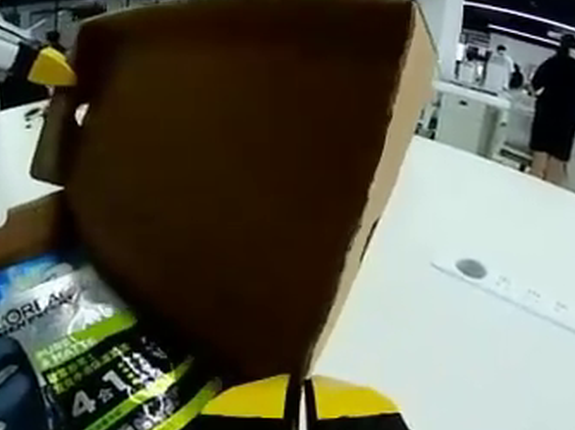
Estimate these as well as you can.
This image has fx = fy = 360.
the point at (443, 54) z distance from camera:
4676 mm
the point at (568, 289) camera depth:
359 mm
camera-nearest of the point at (489, 186) and the point at (233, 97):
The point at (233, 97)
